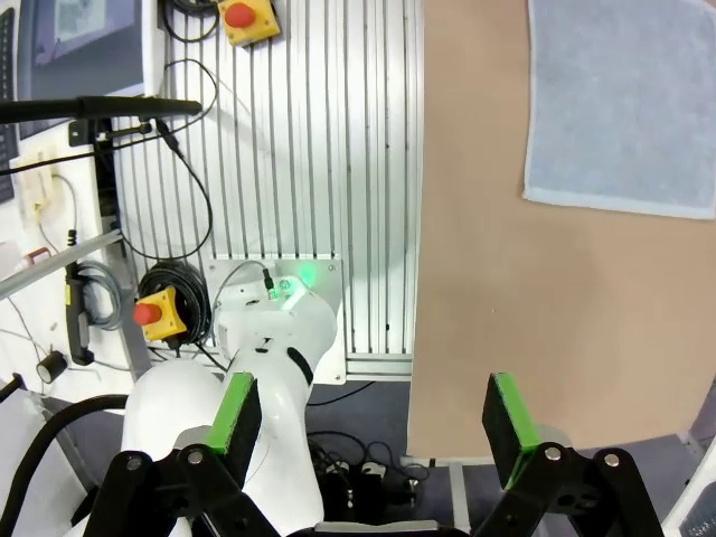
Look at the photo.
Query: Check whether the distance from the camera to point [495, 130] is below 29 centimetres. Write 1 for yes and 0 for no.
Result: 0
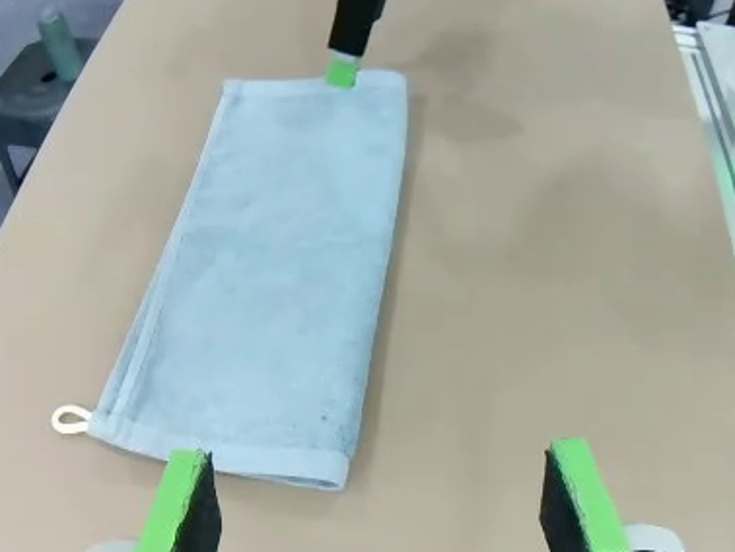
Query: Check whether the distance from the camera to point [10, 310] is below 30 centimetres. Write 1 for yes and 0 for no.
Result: 0
